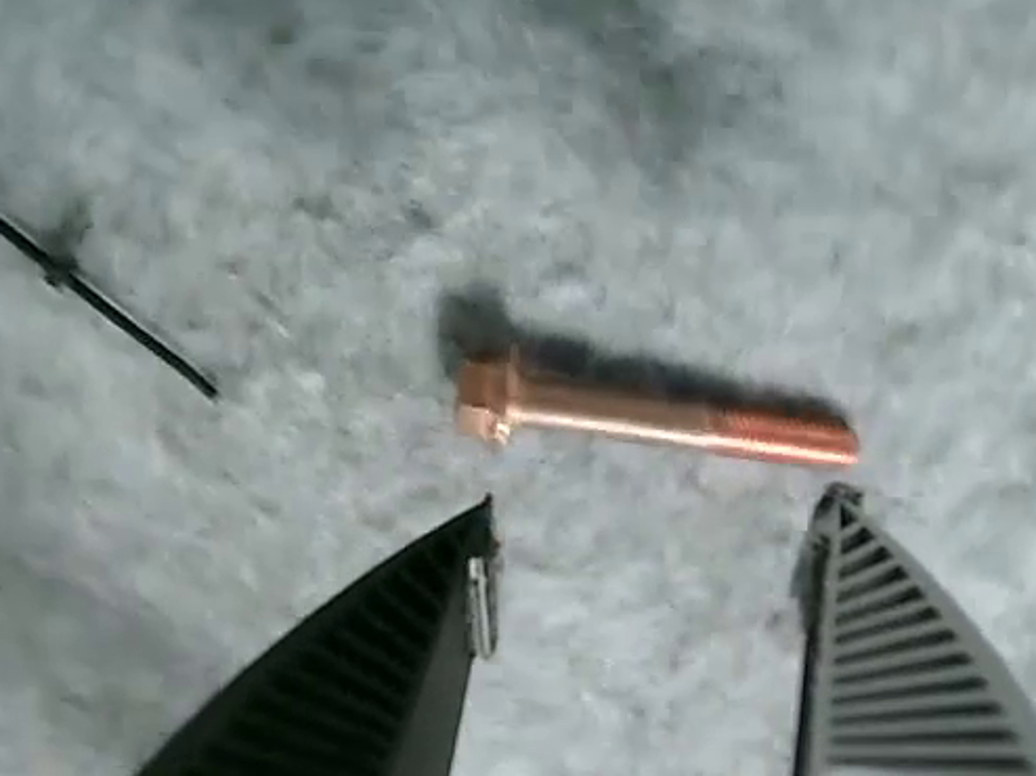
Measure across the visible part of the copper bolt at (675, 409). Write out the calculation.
Physical size ≈ 6.6 cm
Endpoints: (458, 395), (823, 419)
Size in the image = √((823 − 458)² + (419 − 395)²) = 366 px
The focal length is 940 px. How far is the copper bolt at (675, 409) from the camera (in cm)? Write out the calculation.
Distance from the camera = focal length × physical size ÷ size in the image = 940 × 6.6 ÷ 366 = 17.0 cm
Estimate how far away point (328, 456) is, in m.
0.177
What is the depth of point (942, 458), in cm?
17.3
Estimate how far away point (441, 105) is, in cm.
15.0
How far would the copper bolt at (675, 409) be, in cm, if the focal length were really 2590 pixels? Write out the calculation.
Distance from the camera = focal length × physical size ÷ size in the image = 2590 × 6.6 ÷ 366 = 46.7 cm
